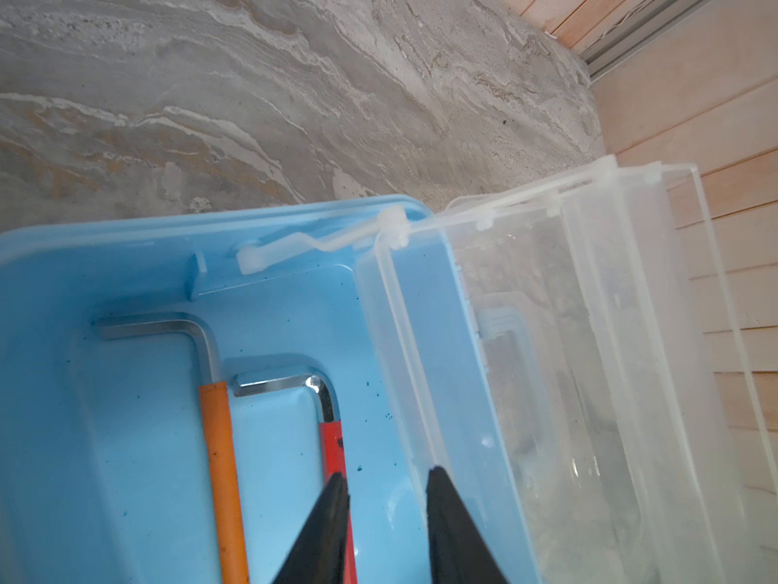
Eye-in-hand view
Would tapping the orange-handled hex key at (220, 456) from the right move it closer to the middle of the image?
no
If I widen the canvas only on the side opposite where the orange-handled hex key at (220, 456) lies relative to the gripper, do I extend the left or right edge?
right
